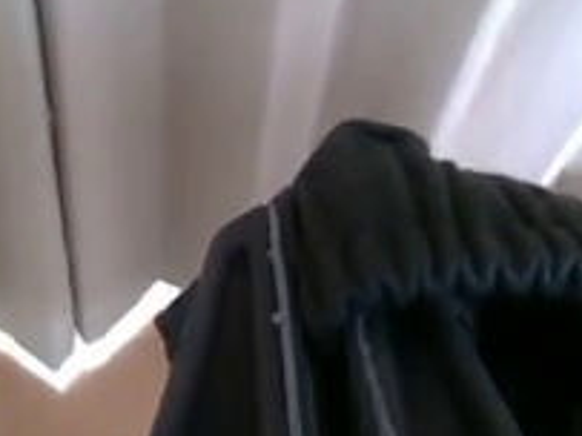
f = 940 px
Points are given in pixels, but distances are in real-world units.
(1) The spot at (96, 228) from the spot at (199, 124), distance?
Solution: 17.8 cm
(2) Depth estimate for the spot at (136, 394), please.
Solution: 127.4 cm
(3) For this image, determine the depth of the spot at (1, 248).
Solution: 103.6 cm
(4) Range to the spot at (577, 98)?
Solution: 116.8 cm
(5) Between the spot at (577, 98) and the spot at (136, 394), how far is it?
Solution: 68.8 cm
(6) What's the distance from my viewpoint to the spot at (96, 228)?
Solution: 107.0 cm
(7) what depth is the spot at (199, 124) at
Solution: 101.0 cm
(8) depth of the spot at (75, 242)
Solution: 106.9 cm
